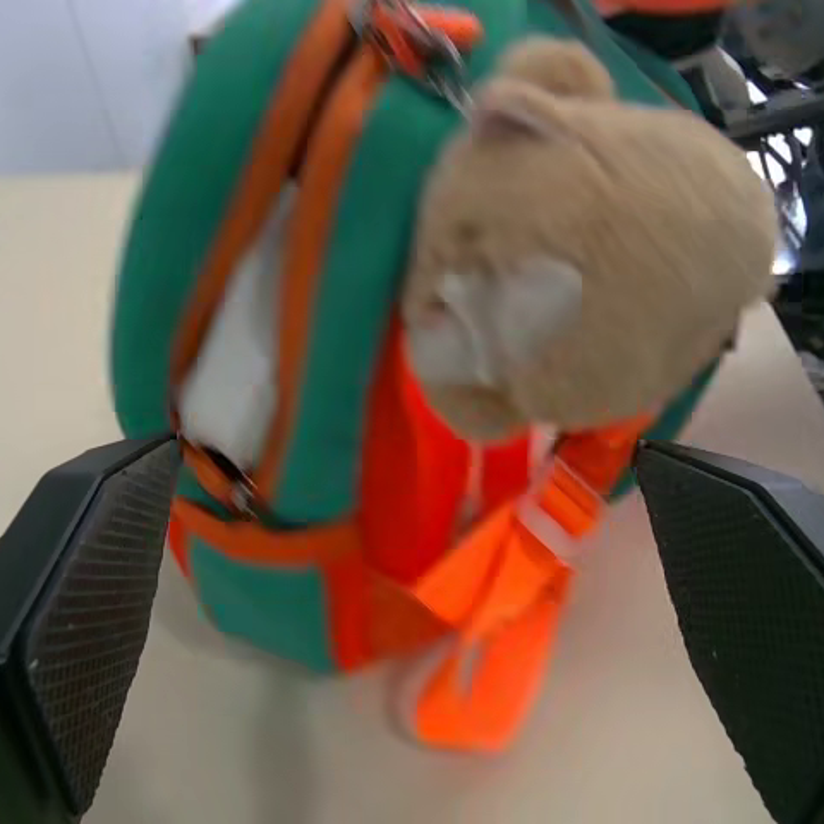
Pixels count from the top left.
Question: Please work out how wide the tan plush toy at 586,273 is. Use centimetres.
Answer: 6.5 cm

Question: If I'm looking through this camera, how far away is the tan plush toy at 586,273? Use centimetres.
Answer: 11.9 cm

